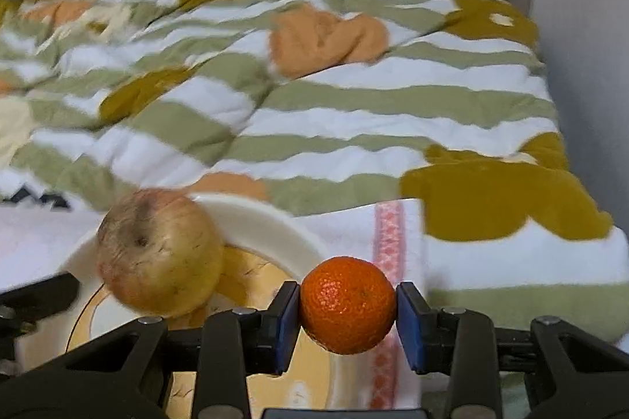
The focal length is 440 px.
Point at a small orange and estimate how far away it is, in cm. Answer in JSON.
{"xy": [347, 297], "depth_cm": 12.9}
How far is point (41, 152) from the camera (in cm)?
60.6
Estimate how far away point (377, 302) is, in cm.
13.1
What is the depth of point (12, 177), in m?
0.570
